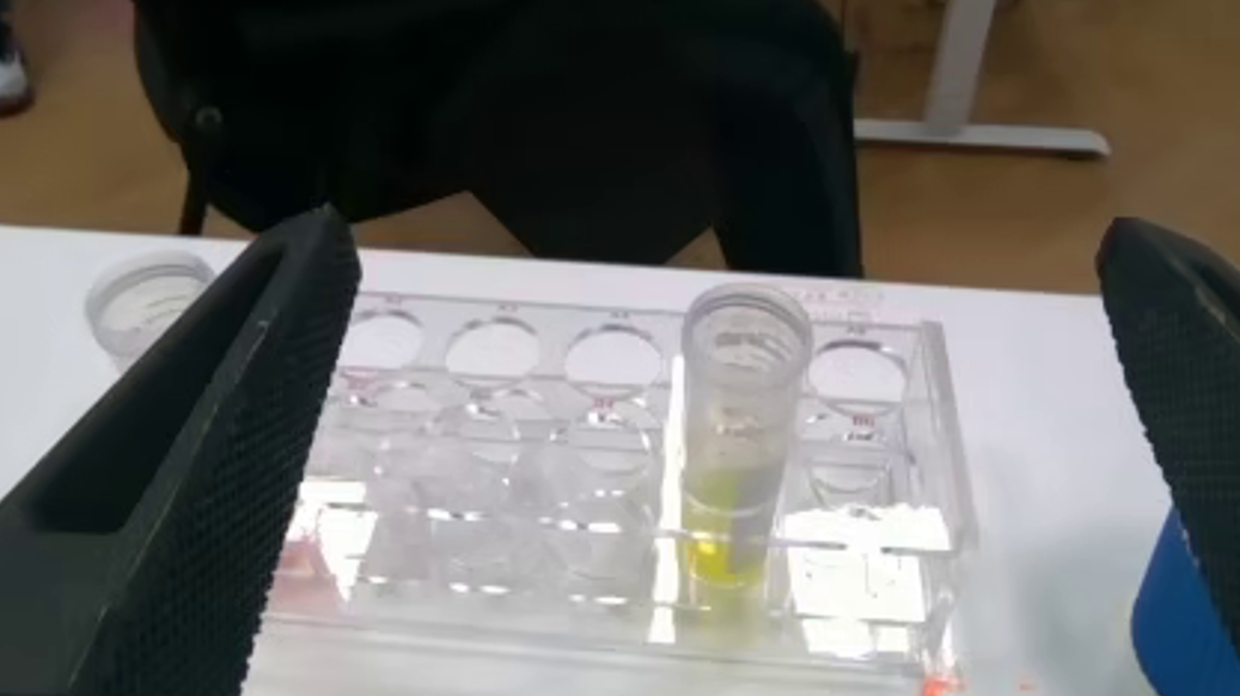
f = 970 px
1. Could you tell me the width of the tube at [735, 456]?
About 1.1 in across.
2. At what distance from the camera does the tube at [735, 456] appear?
It's about 9.4 in away.
